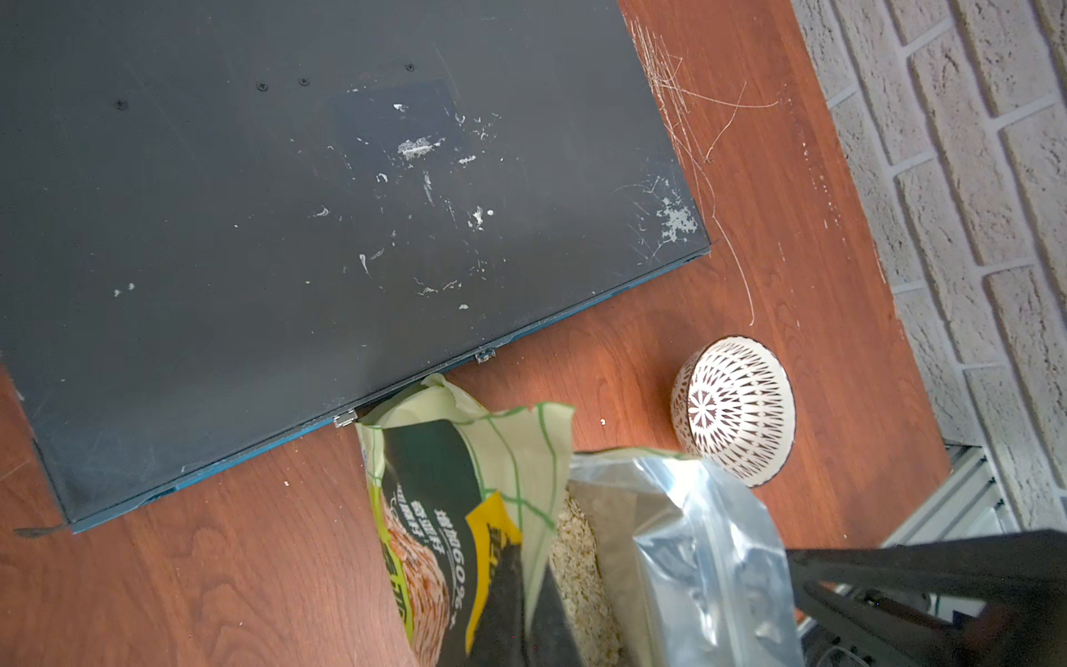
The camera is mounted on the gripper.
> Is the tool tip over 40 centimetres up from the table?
nope
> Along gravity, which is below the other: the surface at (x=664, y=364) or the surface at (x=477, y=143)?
the surface at (x=664, y=364)
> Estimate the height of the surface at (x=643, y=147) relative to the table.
4.3 centimetres
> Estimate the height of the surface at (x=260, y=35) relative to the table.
4.6 centimetres
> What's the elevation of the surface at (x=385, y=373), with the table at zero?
4.2 centimetres
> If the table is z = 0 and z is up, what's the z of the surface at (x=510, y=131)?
4.3 centimetres
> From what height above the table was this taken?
28.7 centimetres
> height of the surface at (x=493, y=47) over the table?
4.4 centimetres
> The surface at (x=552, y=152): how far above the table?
4.2 centimetres
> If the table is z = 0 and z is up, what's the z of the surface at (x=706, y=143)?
0.0 centimetres
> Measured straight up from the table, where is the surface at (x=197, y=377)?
4.3 centimetres
